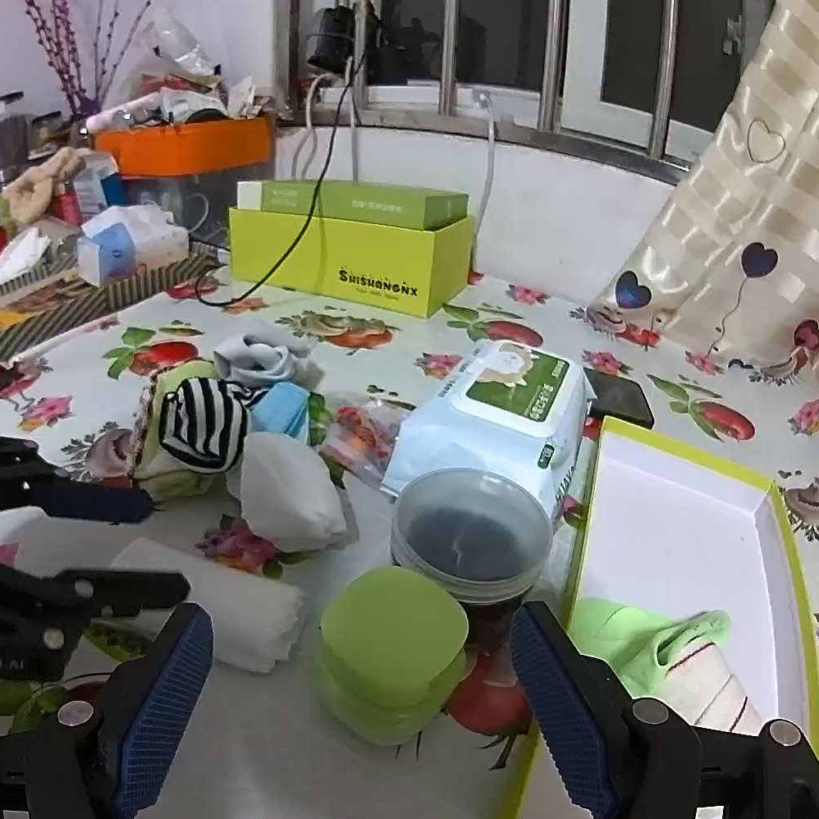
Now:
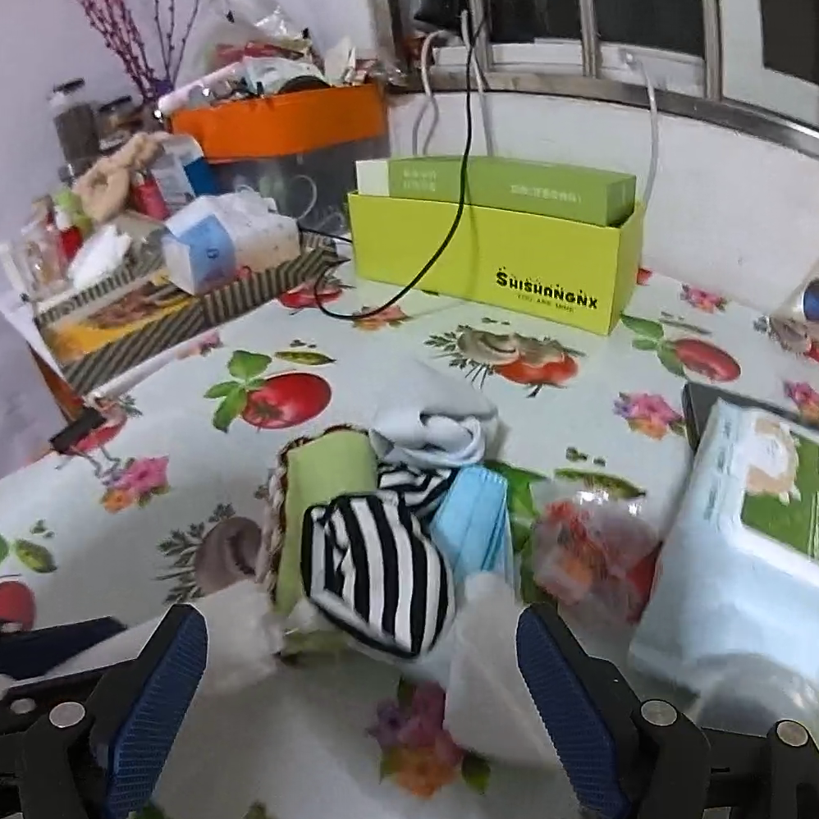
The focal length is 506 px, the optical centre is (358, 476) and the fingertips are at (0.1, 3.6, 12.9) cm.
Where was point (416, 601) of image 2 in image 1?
[225, 429]
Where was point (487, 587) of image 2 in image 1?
[279, 437]
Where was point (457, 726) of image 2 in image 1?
[250, 512]
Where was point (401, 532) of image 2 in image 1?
[218, 392]
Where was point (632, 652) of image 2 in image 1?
[380, 479]
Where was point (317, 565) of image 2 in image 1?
[168, 427]
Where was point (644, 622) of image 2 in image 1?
[391, 464]
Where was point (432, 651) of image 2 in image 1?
[234, 464]
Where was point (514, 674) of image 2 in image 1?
[288, 472]
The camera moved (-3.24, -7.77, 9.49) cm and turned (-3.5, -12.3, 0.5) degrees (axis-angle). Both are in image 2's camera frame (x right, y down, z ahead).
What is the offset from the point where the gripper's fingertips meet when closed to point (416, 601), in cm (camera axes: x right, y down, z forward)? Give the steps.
Same point in image 1: (225, 429)
Lens distortion: small
Corrected for the turn = (225, 429) rotated by (3.5, 12.3, -0.5) degrees = (336, 400)
Shift in y = 400 − 601 = -201 px
Pixels from centre = 400 − 476 = -76 px
Depth = (focal length × move down − pixels from centre × move ahead) ÷ shift = (506 × (-7.77) − (-76) × 9.49) ÷ (-201) = (-3931.62 − (-721.24)) ÷ (-201) = -3210.38 ÷ (-201) = 16.0 cm
Right of the camera ≈ 1.9 cm
Down from the camera ≈ 4.1 cm
From the fingertips = (right, down, depth) − fingertips = (1.9, 4.1, 16.0) − (0.1, 3.6, 12.9) = (1.8, 0.5, 3.1) cm
Between the fingers? no
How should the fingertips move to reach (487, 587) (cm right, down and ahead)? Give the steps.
Same point in image 1: (279, 437)
Lens distortion: small
Corrected for the turn = (279, 437) rotated by (3.5, 12.3, -0.5) degrees = (388, 406)
Shift in y = 406 − 587 = -181 px
Pixels from centre = 406 − 476 = -70 px
Depth = (focal length × move down − pixels from centre × move ahead) ÷ shift = (506 × (-7.77) − (-70) × 9.49) ÷ (-181) = (-3931.62 − (-664.3)) ÷ (-181) = -3267.32 ÷ (-181) = 18.1 cm
Right of the camera ≈ 4.8 cm
Down from the camera ≈ 4.1 cm
From the fingertips = (right, down, depth) − fingertips = (4.8, 4.1, 18.1) − (0.1, 3.6, 12.9) = (4.7, 0.5, 5.2) cm
Between the fingers? no
